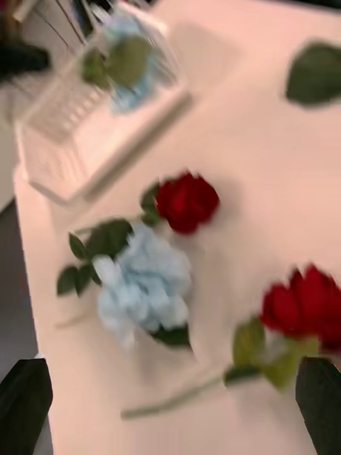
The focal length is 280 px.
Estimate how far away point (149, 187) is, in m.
0.451
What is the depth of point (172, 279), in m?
0.329
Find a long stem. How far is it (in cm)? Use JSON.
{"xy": [181, 399], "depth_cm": 32.5}
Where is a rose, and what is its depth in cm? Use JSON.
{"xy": [185, 202], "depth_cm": 36.3}
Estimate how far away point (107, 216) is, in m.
0.531
